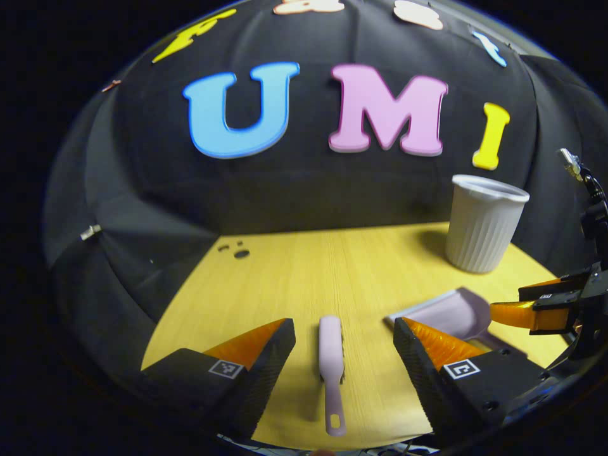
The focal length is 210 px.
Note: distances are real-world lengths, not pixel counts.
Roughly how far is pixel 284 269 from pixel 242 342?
454 millimetres

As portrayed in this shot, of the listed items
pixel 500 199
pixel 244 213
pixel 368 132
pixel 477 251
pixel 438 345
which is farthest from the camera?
pixel 244 213

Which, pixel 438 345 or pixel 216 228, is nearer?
pixel 438 345

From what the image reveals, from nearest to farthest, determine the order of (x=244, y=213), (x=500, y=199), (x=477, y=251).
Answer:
(x=500, y=199)
(x=477, y=251)
(x=244, y=213)

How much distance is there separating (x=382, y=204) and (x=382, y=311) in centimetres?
41.4

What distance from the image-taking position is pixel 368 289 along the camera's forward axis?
436mm

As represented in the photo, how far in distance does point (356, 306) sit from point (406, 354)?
30.6cm

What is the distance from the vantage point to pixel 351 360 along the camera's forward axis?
0.268 metres

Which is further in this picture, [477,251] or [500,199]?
[477,251]

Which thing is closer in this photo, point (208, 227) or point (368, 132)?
point (368, 132)

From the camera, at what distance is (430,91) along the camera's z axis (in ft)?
1.184

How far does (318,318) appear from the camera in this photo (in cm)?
37.6

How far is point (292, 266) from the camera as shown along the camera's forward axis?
0.570 meters

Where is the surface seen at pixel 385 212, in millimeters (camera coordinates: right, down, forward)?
(280, -63, 658)

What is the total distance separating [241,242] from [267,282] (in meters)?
0.302

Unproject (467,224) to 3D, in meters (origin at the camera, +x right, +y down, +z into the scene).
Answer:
(0.370, -0.011, 0.352)

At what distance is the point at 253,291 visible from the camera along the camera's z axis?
0.481 meters

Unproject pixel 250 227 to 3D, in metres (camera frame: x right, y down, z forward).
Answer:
(-0.200, -0.004, 0.734)

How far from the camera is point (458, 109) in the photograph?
37.9 centimetres

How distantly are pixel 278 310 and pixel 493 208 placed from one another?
20.75 inches

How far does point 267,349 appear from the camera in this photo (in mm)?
104

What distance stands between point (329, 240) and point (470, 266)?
0.458m

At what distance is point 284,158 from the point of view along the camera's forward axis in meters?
0.550
